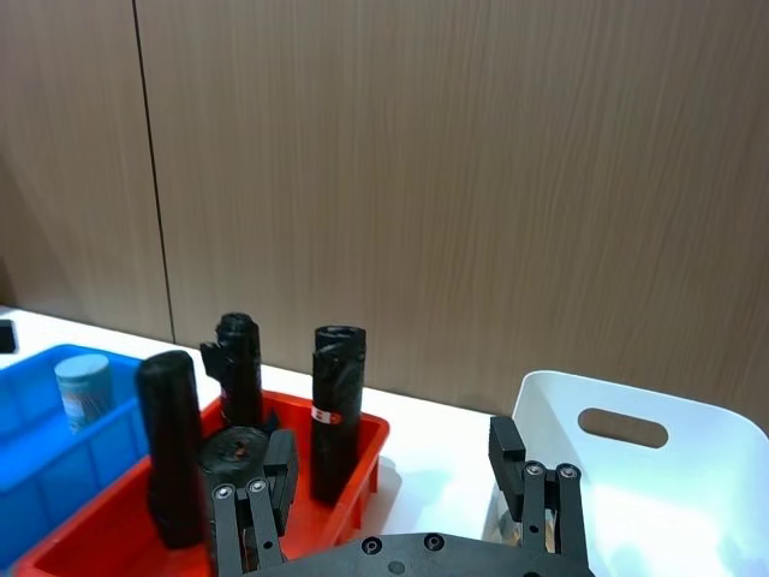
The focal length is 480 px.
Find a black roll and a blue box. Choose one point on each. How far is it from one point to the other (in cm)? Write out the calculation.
Black roll: at (340, 345), depth ≈ 40.2 cm
Blue box: at (54, 469), depth ≈ 38.7 cm
Offset across the image ≈ 25.6 cm
Depth offset = 40.2 - 38.7 = 1.5 cm
Distance = √(offset across the image² + depth offset²) = √(25.6² + 1.5²) = 25.6 cm
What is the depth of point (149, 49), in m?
0.585
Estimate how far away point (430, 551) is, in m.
0.111
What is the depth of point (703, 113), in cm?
43.5
